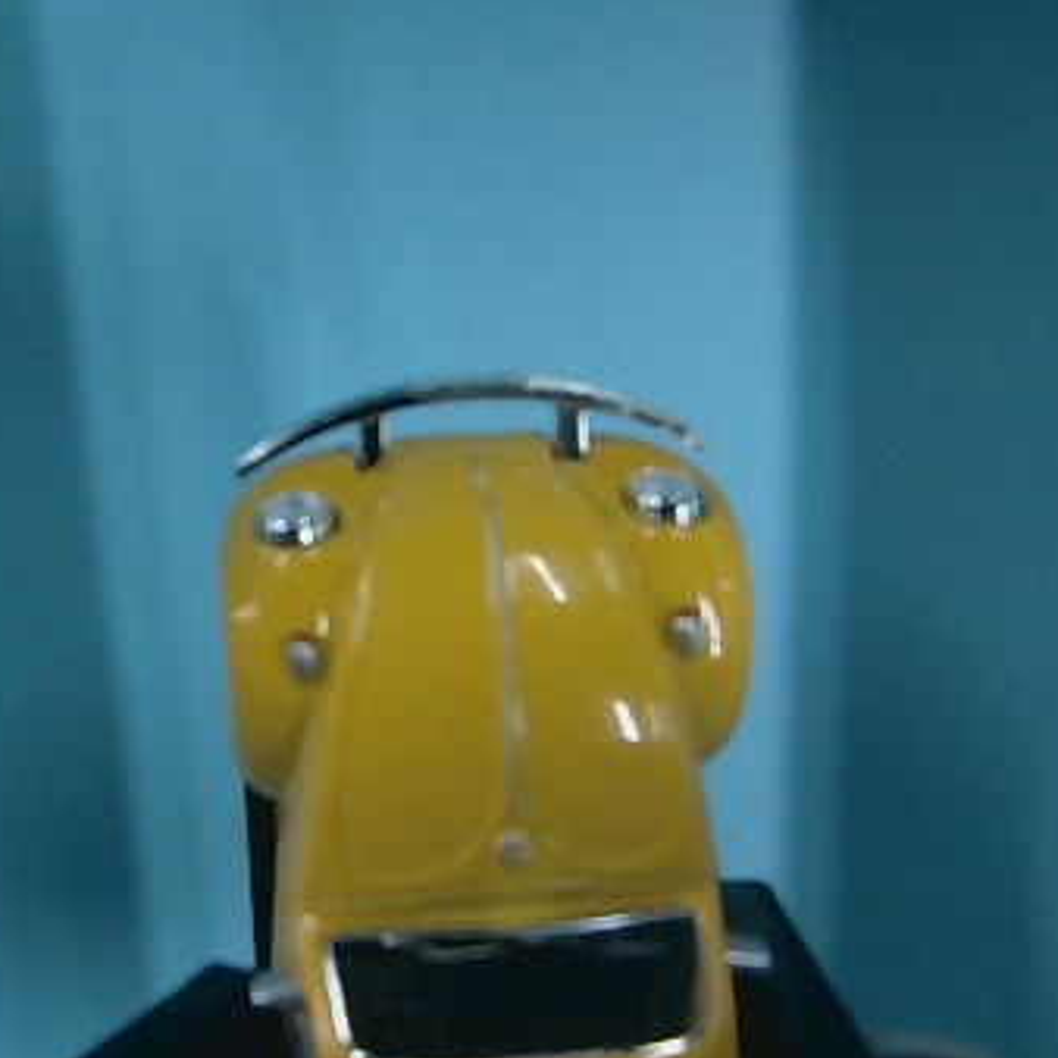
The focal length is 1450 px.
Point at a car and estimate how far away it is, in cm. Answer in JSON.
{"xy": [489, 627], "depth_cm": 12.3}
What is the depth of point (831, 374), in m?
0.198
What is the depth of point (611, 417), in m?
0.199
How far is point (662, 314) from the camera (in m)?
0.196
